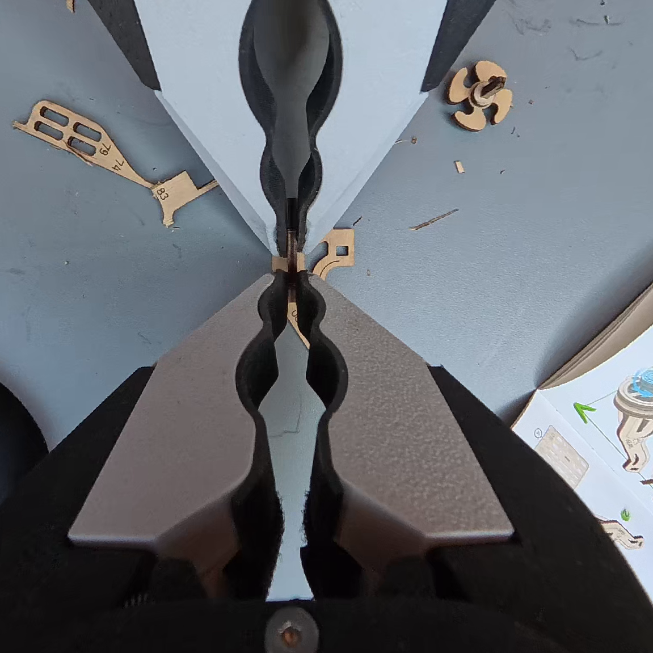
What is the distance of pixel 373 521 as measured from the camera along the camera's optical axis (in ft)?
0.223

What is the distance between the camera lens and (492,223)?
0.554 ft

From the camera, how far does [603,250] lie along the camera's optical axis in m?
0.176

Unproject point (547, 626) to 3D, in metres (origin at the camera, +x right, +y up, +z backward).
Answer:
(0.026, -0.036, -0.057)

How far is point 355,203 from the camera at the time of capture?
0.531 feet

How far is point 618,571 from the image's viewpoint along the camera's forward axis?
6.3cm

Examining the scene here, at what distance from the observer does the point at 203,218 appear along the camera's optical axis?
156mm

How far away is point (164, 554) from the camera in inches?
2.44

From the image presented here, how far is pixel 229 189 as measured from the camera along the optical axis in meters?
0.123

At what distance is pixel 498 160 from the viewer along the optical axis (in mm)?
166

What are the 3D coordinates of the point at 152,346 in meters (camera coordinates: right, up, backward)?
(-0.063, -0.007, -0.161)
